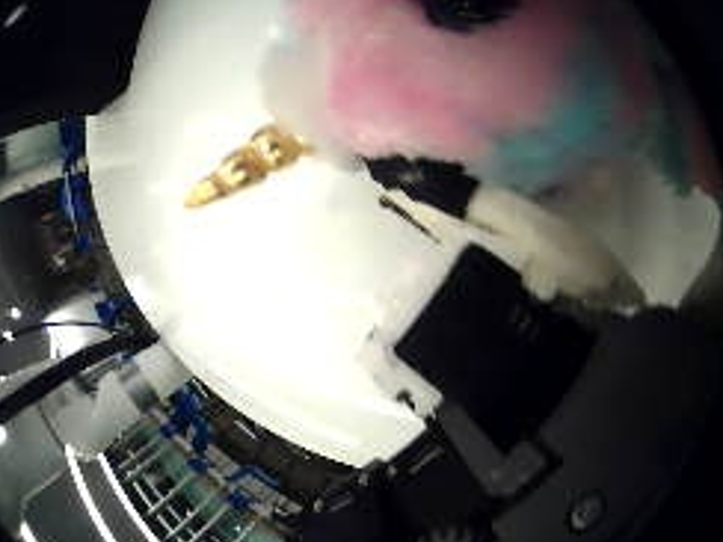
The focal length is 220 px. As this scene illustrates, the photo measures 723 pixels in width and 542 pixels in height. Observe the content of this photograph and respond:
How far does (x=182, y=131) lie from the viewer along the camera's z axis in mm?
101

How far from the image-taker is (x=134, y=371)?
21.8 cm

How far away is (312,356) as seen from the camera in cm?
12.4

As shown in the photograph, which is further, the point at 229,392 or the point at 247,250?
the point at 229,392

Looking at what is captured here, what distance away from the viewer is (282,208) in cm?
9.6

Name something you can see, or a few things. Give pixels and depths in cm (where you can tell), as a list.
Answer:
- white table (253, 306): 13.0 cm
- small golden toy (244, 164)
- fluffy pink plush toy (445, 54)

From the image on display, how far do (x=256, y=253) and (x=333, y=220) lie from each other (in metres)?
0.053

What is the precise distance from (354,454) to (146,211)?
304 millimetres

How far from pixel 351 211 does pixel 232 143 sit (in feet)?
0.247

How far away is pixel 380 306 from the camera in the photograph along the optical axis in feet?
0.314

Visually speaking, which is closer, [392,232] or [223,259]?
[392,232]

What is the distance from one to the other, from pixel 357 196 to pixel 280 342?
10.3 centimetres

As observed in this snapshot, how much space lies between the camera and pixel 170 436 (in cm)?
311.6

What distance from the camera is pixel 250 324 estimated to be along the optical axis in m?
0.139

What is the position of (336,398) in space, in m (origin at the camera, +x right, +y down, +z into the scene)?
(-0.014, 0.082, 0.130)

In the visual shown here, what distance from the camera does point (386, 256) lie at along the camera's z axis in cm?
8.7

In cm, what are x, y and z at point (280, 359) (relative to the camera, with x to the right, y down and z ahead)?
(-5.5, 6.2, 14.0)

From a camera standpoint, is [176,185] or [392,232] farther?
[176,185]
